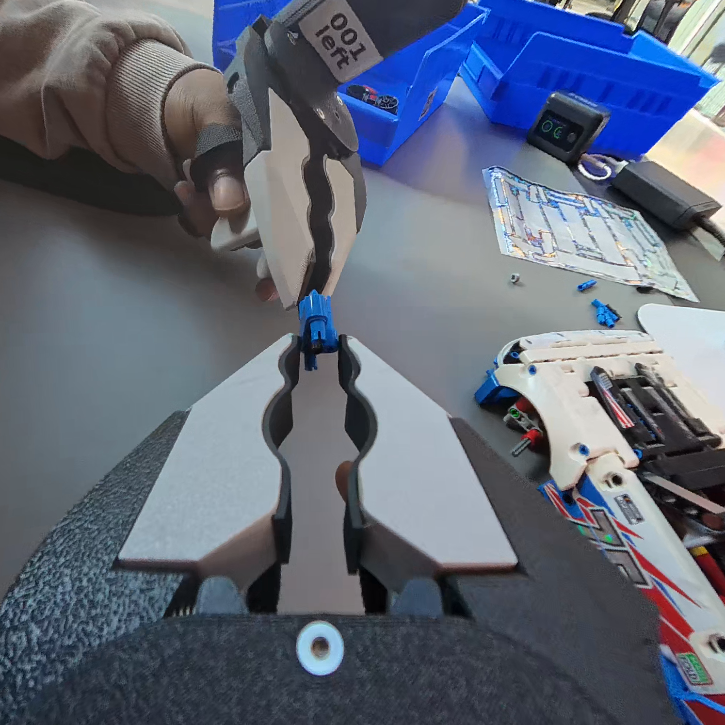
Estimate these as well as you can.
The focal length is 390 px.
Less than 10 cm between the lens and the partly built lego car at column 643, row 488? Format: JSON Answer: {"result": false}
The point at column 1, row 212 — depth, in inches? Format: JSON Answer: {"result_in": 9.7}
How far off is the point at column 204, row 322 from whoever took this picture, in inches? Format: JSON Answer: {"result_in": 9.3}
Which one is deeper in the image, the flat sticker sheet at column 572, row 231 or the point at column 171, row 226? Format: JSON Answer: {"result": "flat sticker sheet at column 572, row 231"}
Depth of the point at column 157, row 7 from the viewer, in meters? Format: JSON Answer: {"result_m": 2.518}
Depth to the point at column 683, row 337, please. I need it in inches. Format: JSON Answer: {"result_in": 14.2}
